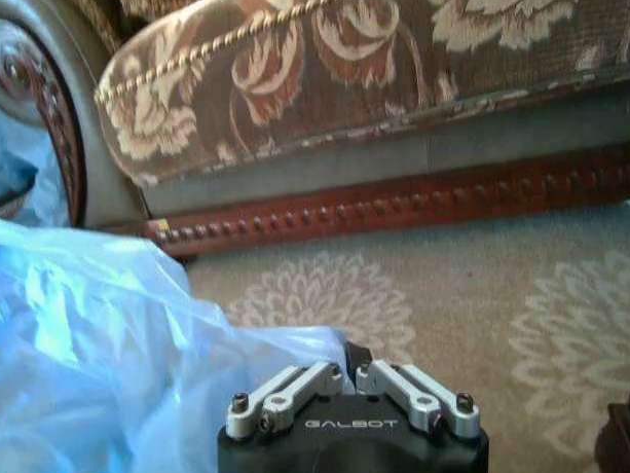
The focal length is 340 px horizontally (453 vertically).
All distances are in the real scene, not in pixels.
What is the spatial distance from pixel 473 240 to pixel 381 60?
40.2cm

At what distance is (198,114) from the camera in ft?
2.013

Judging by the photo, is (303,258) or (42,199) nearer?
(303,258)

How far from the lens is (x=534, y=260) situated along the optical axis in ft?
2.154

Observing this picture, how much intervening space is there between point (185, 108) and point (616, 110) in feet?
2.431

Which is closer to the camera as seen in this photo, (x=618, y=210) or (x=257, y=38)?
(x=257, y=38)

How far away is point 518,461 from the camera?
42.6cm

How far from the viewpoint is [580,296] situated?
57.2cm

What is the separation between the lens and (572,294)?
57.9 cm

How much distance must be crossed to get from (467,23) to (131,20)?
0.691 meters

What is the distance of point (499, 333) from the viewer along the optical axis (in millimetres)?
566

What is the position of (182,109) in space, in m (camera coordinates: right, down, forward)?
(-0.242, -0.174, 0.619)

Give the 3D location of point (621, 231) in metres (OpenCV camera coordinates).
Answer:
(0.612, -0.007, 0.648)

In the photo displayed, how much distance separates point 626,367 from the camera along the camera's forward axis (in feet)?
1.546

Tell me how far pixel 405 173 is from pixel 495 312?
257mm

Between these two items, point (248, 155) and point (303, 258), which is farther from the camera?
point (303, 258)

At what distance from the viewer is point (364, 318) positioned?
2.206ft
